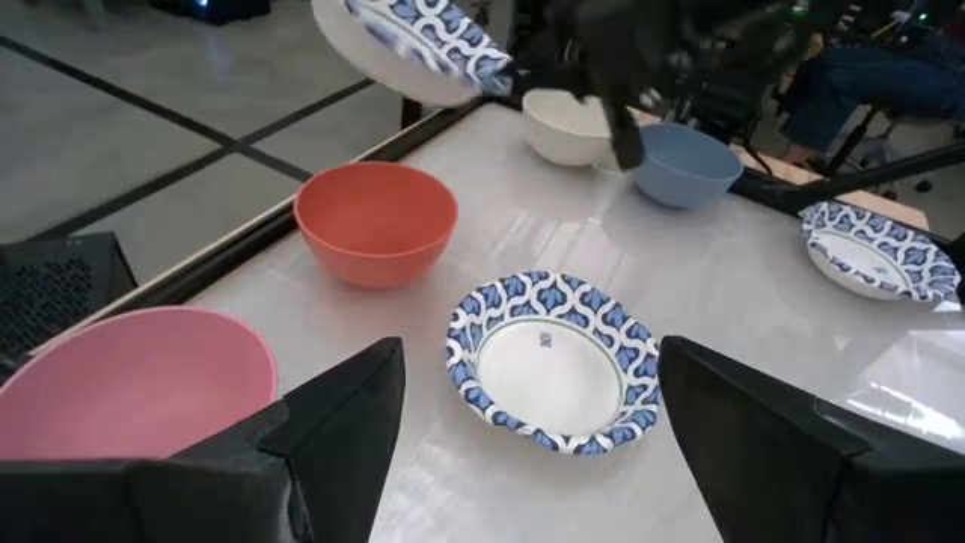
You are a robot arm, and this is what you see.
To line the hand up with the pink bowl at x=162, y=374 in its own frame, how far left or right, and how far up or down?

left: 238 millimeters, then down: 126 millimeters

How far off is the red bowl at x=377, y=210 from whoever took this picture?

522 millimeters

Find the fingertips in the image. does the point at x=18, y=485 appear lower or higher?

lower

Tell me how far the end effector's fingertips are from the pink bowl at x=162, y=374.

335 millimeters

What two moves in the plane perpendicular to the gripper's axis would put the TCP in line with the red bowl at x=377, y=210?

left: 128 millimeters, then down: 58 millimeters

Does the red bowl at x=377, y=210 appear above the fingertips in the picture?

yes

